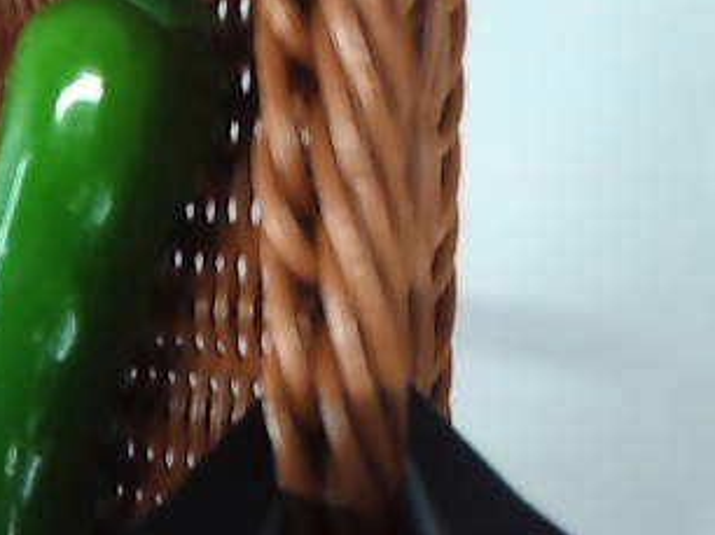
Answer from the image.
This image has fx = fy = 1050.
Need the closer of the cucumber located at (66, 295) and the spot at pixel (449, 351) to the camera.
the spot at pixel (449, 351)
What is the direct line distance between the spot at pixel (536, 150) and the cucumber located at (66, 295)?
157 mm
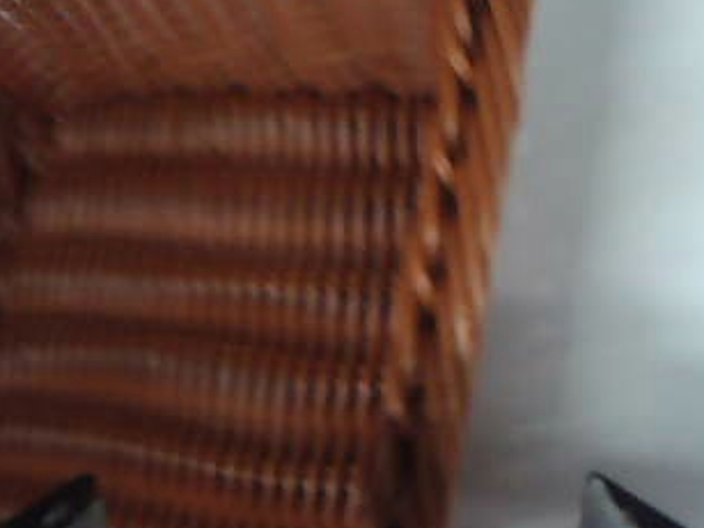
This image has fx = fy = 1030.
Need the closer of the spot at pixel (468, 249) and the spot at pixel (659, 51) to the camera.
the spot at pixel (468, 249)
What is the direct line distance between the spot at pixel (659, 51) and the basket located at (189, 285)?
125 mm
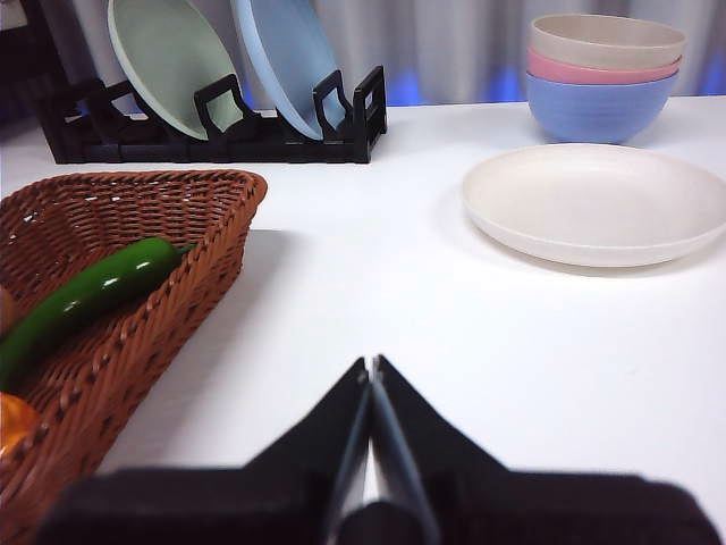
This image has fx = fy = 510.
Need the closer of the green cucumber located at (85, 295) and the white plate located at (596, 202) to the camera.
the green cucumber
What is the direct line distance between the green cucumber located at (85, 295) and the spot at pixel (668, 55)?
521 mm
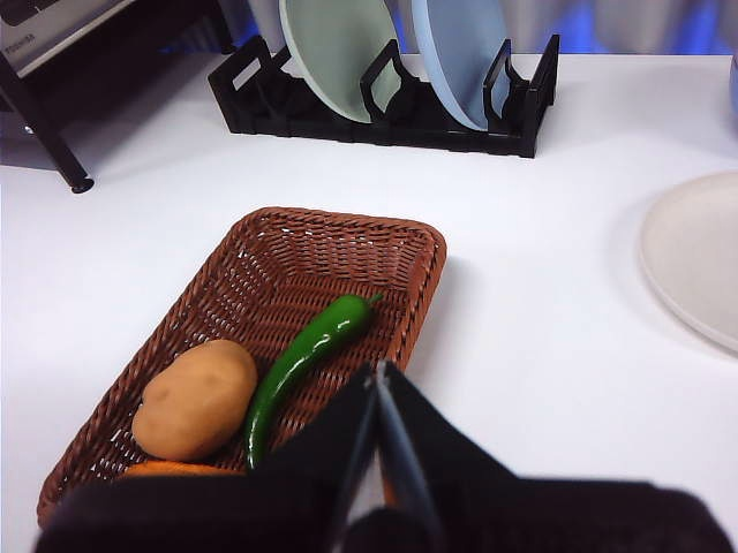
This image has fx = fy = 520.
Need the closer of the basket located at (290, 259) and the cucumber located at (302, 366) to the camera.
the cucumber
What is the direct line distance between the spot at pixel (359, 394) and the basket located at (290, 259)?
383 mm
